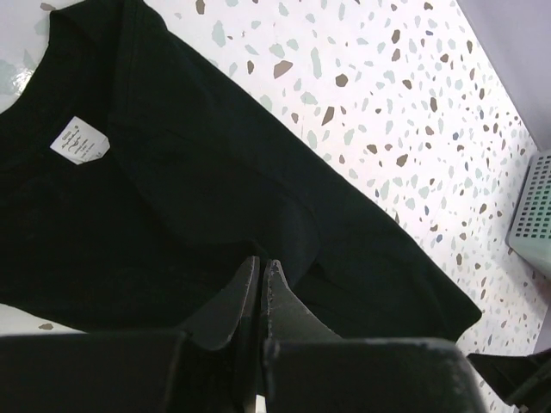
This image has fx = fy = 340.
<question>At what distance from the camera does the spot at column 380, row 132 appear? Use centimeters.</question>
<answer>42.0 cm</answer>
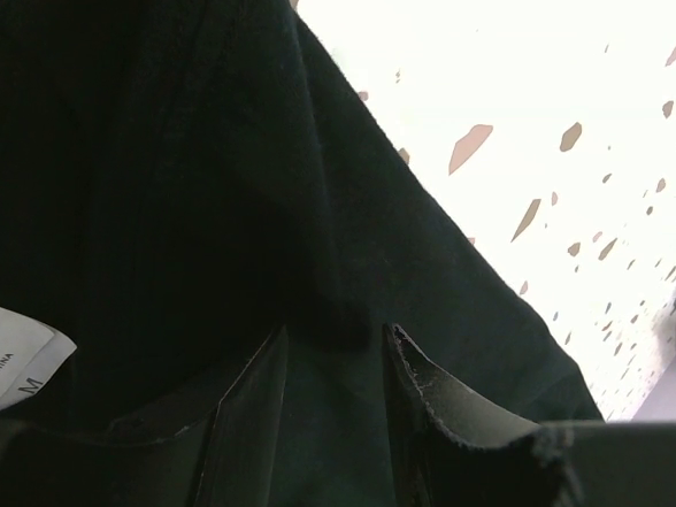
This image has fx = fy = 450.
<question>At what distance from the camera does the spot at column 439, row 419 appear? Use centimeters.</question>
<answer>7.1 cm</answer>
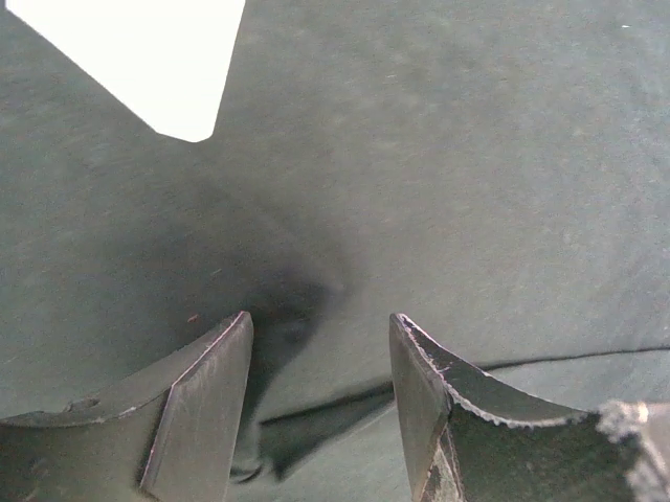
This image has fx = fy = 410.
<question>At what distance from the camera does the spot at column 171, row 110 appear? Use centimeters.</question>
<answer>12.0 cm</answer>
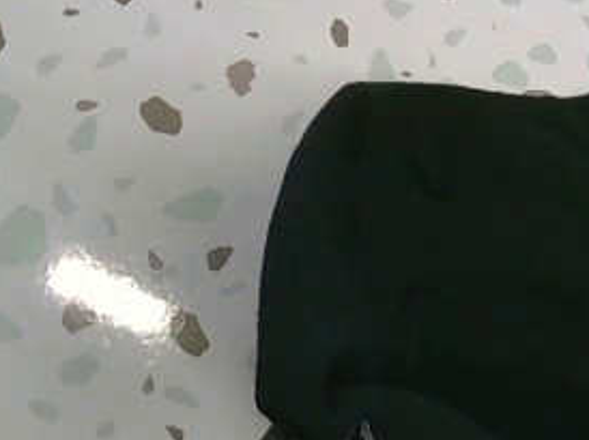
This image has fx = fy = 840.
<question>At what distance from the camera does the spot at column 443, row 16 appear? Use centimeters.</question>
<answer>39.5 cm</answer>
